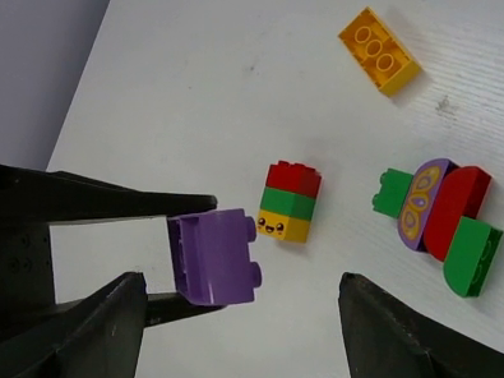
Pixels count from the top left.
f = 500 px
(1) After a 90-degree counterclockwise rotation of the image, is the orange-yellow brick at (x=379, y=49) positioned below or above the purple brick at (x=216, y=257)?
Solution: above
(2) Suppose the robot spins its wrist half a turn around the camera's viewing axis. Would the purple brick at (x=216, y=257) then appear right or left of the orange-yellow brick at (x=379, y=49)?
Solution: right
